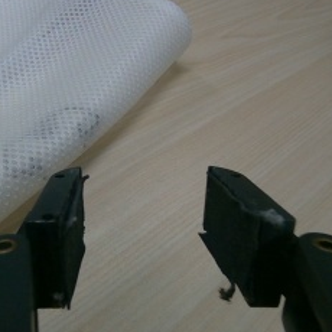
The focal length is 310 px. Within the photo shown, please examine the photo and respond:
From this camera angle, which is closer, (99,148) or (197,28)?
(99,148)

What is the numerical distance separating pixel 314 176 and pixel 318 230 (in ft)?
0.14

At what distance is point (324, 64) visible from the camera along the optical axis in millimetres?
323

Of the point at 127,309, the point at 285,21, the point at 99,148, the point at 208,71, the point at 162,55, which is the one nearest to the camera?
the point at 127,309

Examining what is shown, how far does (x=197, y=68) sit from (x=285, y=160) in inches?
4.21

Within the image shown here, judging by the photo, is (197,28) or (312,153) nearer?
(312,153)

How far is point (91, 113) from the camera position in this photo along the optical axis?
185mm

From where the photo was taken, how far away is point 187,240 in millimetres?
174

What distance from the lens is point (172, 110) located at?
0.24 m

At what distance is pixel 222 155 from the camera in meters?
0.22

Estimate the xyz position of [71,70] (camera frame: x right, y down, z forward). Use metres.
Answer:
(-0.065, -0.067, 0.210)

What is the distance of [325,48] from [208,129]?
19.9 cm

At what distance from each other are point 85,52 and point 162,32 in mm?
58

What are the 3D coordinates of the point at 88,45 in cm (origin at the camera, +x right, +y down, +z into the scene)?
(-5.6, -8.8, 22.2)

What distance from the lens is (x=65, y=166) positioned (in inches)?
6.81

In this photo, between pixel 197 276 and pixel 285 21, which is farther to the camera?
pixel 285 21

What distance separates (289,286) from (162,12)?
217mm

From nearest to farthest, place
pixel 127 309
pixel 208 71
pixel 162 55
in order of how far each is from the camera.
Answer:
pixel 127 309
pixel 162 55
pixel 208 71

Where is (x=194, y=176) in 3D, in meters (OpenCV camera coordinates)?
(0.017, 0.007, 0.203)

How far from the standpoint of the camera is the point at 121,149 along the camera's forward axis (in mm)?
202

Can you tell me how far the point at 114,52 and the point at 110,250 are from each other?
13.6cm

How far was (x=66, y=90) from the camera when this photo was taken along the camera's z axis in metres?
0.20

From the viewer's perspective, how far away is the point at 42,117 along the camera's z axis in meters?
0.18
